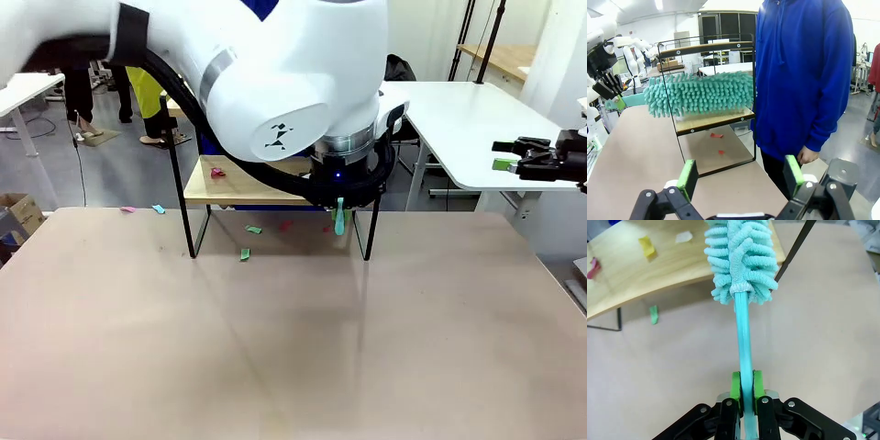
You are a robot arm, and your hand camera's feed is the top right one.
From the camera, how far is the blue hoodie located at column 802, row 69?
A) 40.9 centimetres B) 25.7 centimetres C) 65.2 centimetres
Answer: A
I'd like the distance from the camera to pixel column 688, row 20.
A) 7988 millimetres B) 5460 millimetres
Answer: B
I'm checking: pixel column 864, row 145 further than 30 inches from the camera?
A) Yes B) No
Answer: A
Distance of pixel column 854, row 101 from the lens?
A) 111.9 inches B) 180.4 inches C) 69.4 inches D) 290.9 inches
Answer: A
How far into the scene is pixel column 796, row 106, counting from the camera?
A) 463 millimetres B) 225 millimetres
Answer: A
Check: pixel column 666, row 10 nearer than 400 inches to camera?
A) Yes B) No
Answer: A
